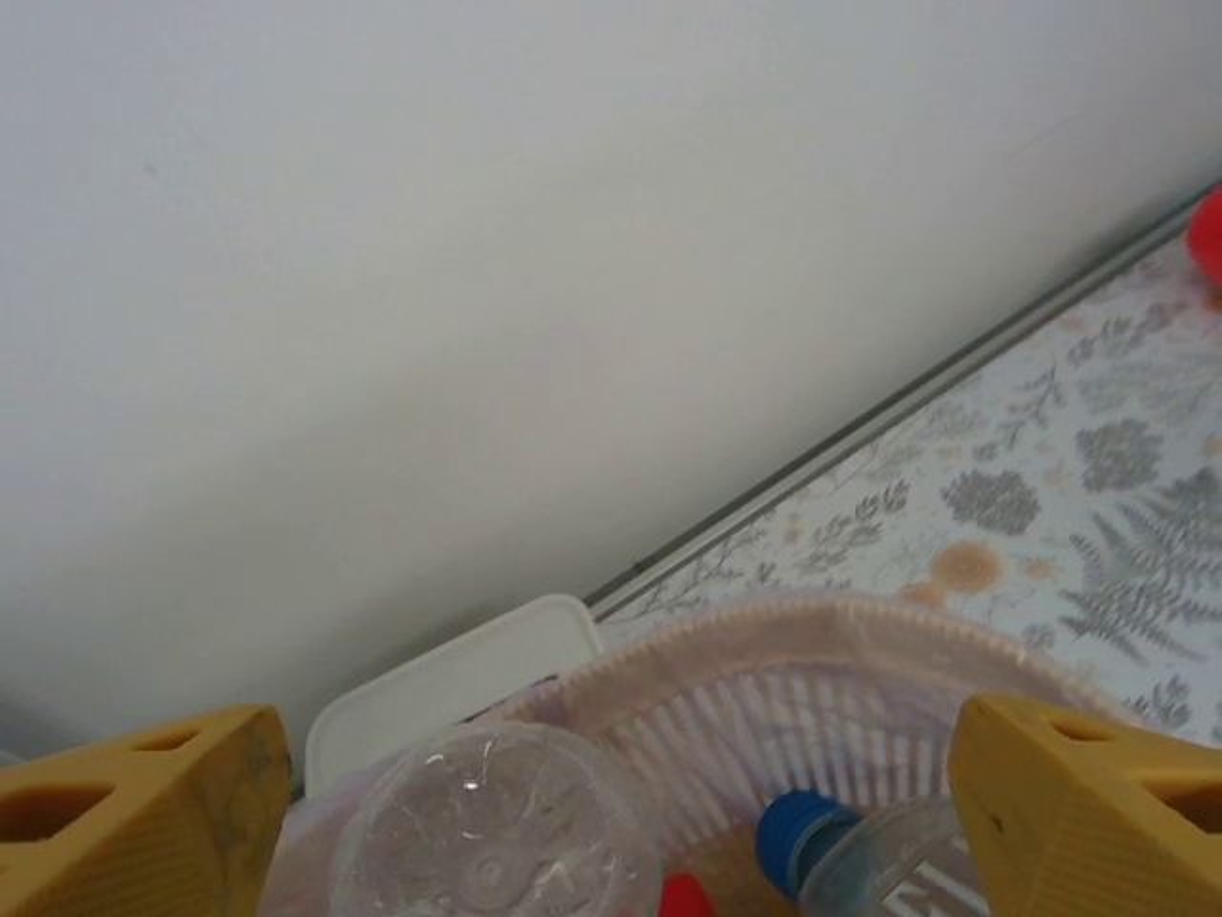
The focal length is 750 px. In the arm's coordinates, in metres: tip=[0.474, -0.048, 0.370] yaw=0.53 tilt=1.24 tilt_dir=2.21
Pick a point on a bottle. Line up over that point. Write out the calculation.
Bottle: pixel (833, 879)
Spot straight below the gripper: below the picture
Error right in the picture ≈ 0.014 m
Error up in the picture ≈ 0.018 m
Picture right, in the arm's axes = (cos(yaw), sin(yaw)) = (cos(0.53), sin(0.53)) = (0.863, 0.506)
Picture up, in the arm's axes = (-sin(yaw), cos(yaw)) = (-0.506, 0.863)
Move = error right * picture right + error up * picture up = 0.014 * (0.863, 0.506) + 0.018 * (-0.506, 0.863) = (0.003, 0.023) m
Target = tip + move = (0.474, -0.048) + (0.003, 0.023) = (0.477, -0.025) m
Distance to move = sqrt(0.003^2 + 0.023^2) = 0.023 m
Already lined up (within 0.02 m)? 0.023 >= 0.02, so no
